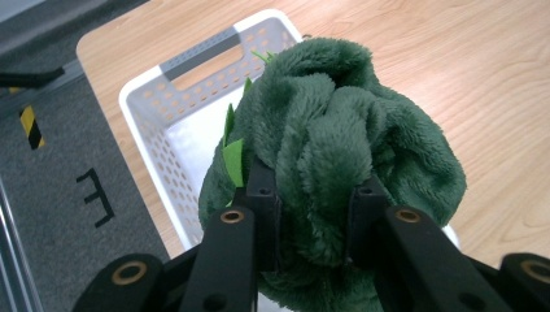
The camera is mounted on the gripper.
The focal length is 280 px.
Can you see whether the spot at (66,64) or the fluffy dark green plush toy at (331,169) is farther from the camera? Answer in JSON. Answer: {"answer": "spot at (66,64)"}
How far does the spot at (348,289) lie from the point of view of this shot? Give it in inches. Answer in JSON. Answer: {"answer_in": 3.7}
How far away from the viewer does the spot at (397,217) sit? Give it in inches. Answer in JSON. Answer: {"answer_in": 2.8}
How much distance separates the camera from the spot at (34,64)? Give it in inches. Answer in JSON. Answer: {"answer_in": 42.4}
